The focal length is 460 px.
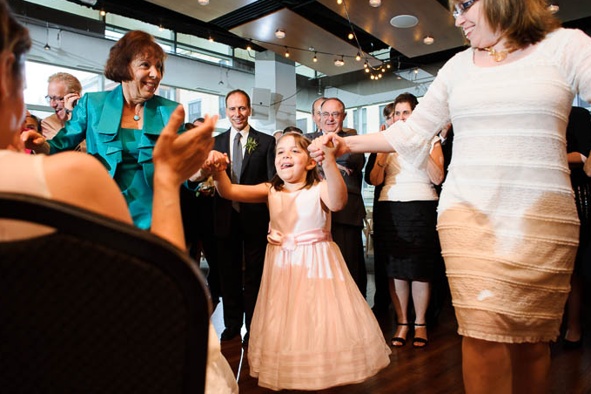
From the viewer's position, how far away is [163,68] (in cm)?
200

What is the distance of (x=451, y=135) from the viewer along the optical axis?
3.59 metres

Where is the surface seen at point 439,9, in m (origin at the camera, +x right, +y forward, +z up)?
(2.04, 6.48, 2.65)

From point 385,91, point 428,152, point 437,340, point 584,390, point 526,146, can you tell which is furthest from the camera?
point 385,91

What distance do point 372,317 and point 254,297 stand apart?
1547 mm

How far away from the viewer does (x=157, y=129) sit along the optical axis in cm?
181

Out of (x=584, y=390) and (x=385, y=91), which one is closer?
(x=584, y=390)

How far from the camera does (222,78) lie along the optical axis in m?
10.8

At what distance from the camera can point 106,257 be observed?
0.34 metres

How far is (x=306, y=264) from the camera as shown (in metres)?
2.03

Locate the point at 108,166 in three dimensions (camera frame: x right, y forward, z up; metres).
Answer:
(-0.73, 1.77, 0.12)

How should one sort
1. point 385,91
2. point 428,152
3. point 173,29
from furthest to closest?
point 385,91 → point 173,29 → point 428,152

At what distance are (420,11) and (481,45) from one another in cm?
575

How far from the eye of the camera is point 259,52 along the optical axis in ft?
33.4

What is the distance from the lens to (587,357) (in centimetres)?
275

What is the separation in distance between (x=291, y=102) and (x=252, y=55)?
5.03 ft

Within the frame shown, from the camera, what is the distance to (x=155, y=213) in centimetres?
67

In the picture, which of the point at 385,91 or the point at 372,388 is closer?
the point at 372,388

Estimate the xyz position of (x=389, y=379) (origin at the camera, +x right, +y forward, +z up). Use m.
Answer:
(0.49, 2.42, -0.95)

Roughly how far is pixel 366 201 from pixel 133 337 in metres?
10.7

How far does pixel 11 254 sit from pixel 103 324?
85 millimetres

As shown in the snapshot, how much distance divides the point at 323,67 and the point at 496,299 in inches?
340
